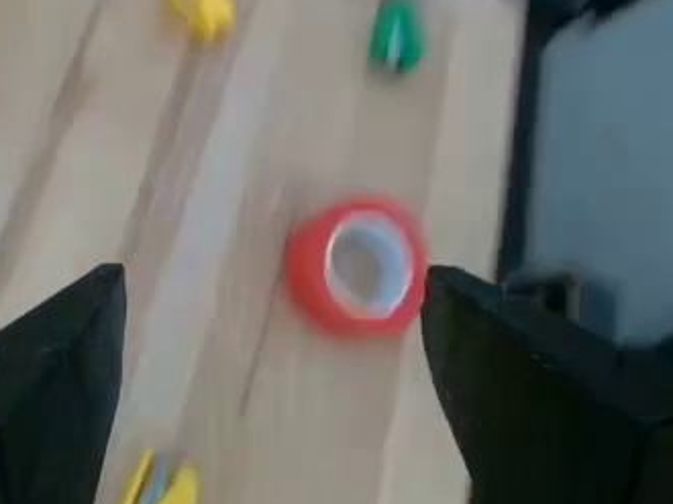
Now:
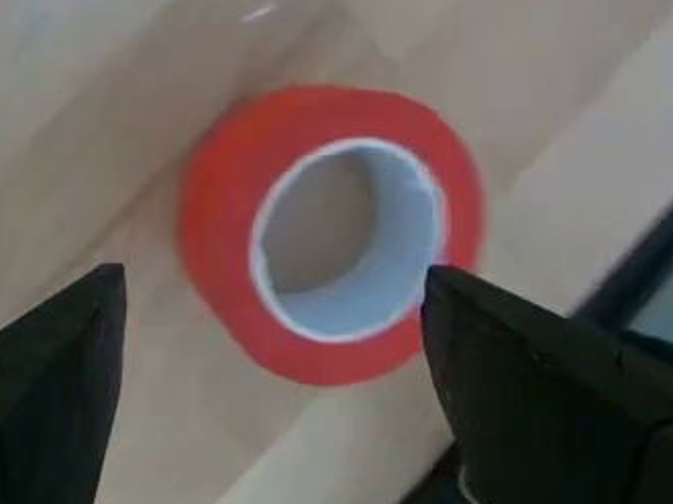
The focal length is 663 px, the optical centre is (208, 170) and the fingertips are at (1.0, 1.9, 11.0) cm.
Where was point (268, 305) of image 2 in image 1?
[346, 310]
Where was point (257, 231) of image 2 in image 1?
[326, 280]
